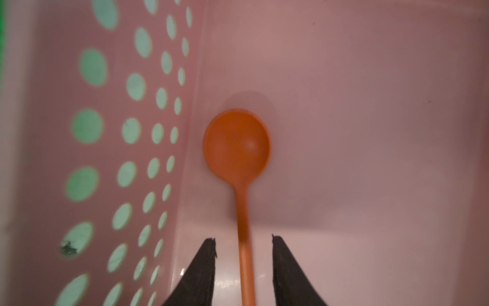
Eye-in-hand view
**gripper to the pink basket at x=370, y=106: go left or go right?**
right

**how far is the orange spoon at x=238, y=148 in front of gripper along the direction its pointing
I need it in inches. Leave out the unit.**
1.4

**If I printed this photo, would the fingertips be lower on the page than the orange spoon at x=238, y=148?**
yes

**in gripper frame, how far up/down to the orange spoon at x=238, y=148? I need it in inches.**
up 1.5

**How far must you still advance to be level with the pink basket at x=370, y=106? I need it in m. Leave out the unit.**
0.049

